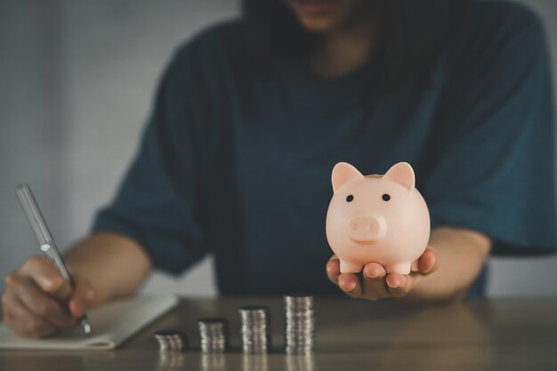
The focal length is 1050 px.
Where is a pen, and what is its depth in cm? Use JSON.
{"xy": [45, 239], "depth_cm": 94.0}
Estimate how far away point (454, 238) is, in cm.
105.1
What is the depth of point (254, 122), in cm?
129.2
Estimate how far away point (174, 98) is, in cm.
133.7
